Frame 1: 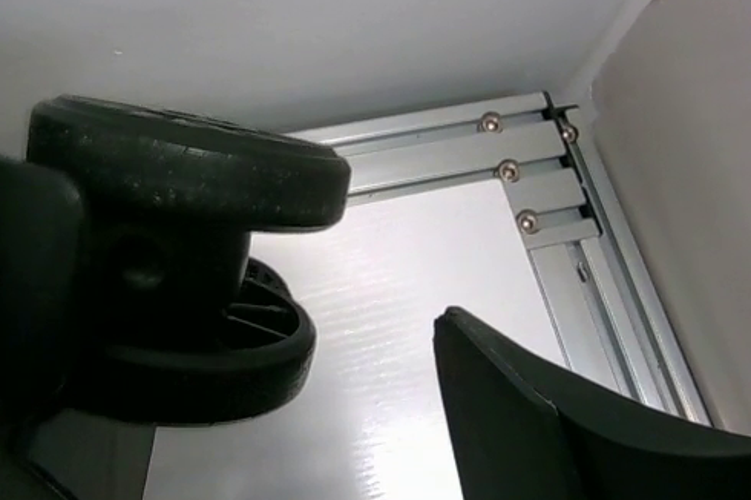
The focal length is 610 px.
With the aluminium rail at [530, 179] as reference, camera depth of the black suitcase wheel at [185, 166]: closer.
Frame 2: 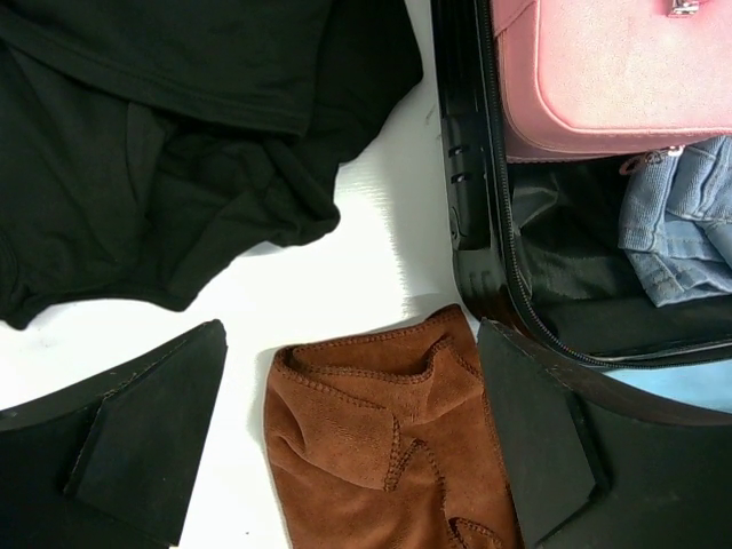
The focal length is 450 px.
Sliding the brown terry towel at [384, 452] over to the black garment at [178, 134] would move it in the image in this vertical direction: up.
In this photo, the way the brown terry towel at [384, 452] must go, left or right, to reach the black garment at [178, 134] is left.
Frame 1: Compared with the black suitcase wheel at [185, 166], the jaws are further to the right in the image.
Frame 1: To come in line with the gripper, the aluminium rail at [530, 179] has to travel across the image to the left.
